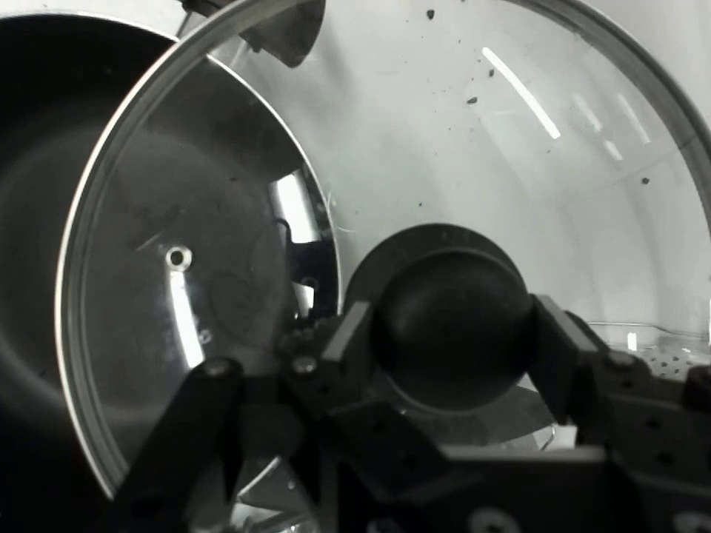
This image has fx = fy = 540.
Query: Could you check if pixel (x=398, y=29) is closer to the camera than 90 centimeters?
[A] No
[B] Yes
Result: B
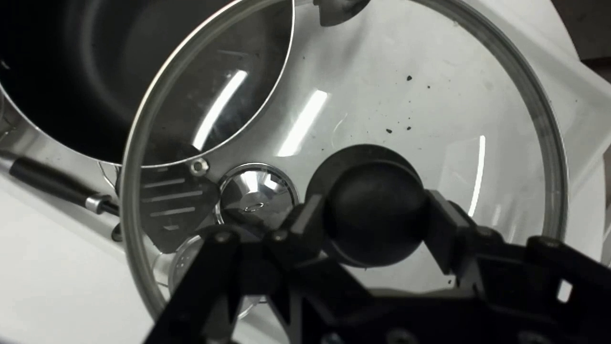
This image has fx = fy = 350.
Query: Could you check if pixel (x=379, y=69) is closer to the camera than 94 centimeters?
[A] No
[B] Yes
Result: B
